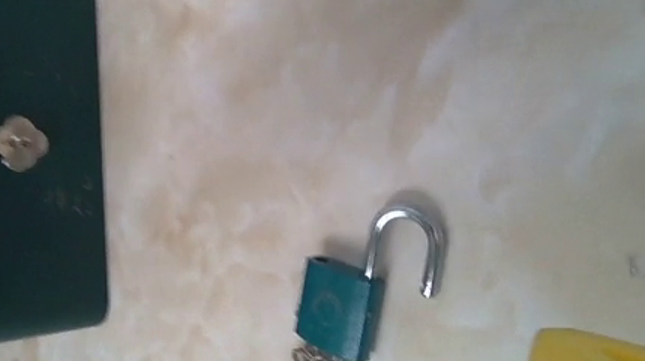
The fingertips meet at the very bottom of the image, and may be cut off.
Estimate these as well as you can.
Determine the axial distance between the fingertips and the tin at <0, 177>. [centimeters] A rough figure will do.
approximately 15 cm
In this wrist-cam shot, is the small silvery latch at <0, 141> right of the fingers? Yes or no?
no
Check: the tin at <0, 177> lies to the left of the end effector? Yes or no?
yes
how much further does the gripper need to advance to be level with the small silvery latch at <0, 141>
[centimeters] A rough figure will do.
approximately 15 cm
